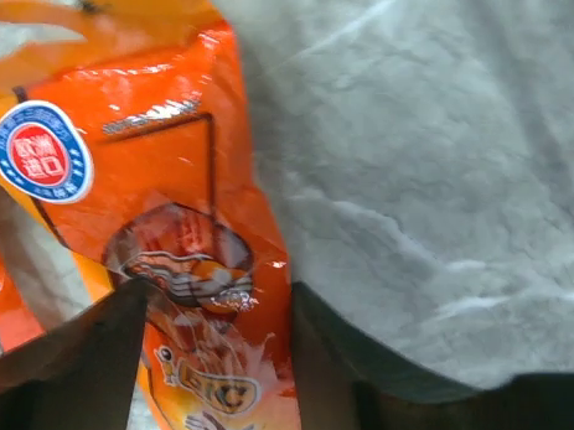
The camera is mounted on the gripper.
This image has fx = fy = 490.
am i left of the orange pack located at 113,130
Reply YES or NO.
NO
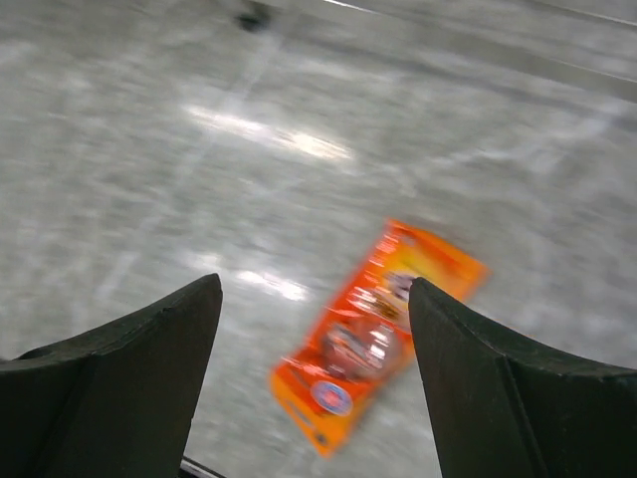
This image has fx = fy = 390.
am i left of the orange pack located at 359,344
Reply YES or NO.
YES
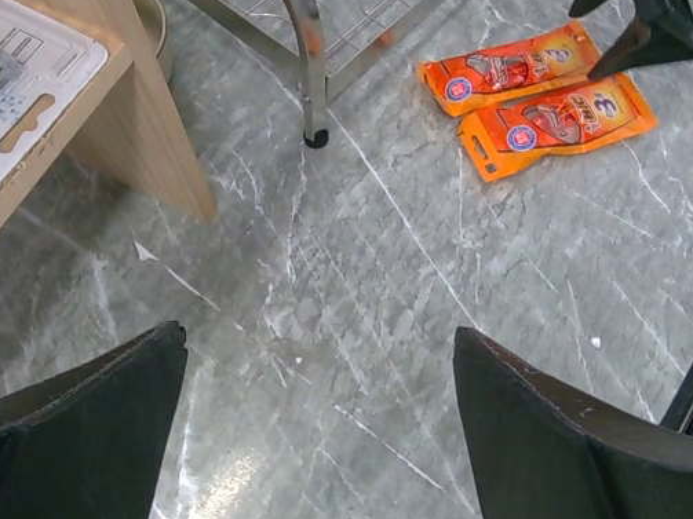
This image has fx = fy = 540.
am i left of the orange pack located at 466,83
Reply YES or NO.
YES
